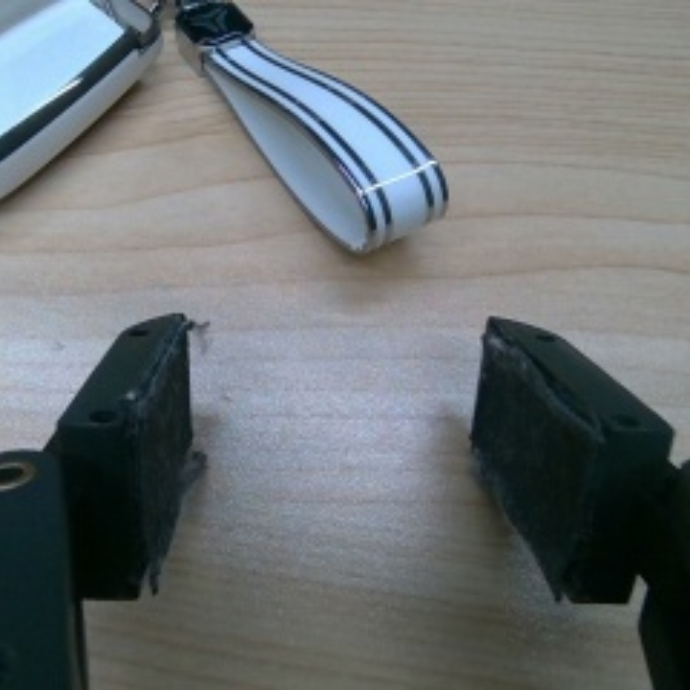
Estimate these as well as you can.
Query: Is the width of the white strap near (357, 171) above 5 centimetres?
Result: No
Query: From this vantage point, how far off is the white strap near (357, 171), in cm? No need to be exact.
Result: 11 centimetres
